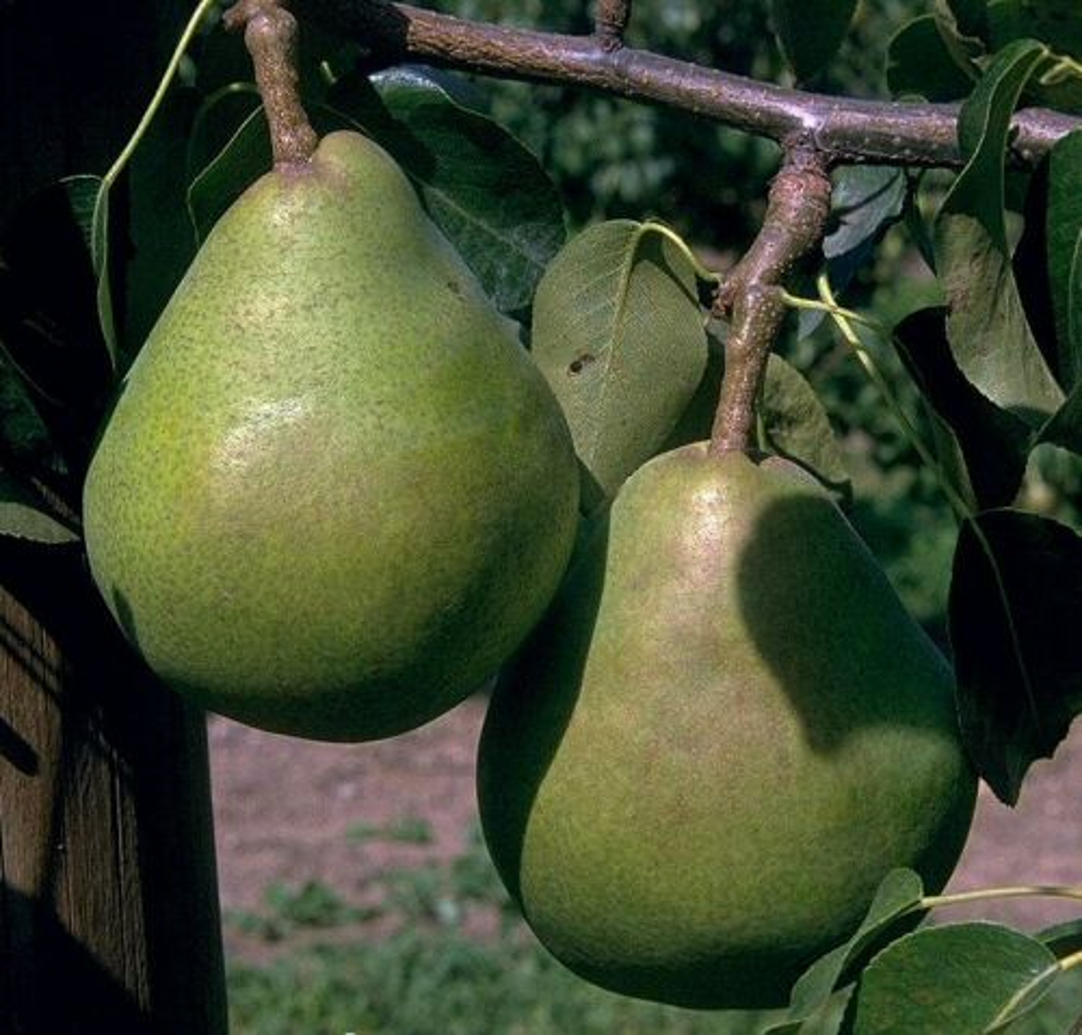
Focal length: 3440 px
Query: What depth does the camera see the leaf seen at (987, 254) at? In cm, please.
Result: 54.6 cm
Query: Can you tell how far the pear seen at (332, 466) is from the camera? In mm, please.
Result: 531 mm
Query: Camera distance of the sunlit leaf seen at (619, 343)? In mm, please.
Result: 616 mm
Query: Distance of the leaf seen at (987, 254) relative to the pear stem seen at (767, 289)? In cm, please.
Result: 4.5 cm
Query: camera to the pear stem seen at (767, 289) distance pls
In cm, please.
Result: 57.6 cm
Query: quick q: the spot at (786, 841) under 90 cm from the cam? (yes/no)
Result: yes
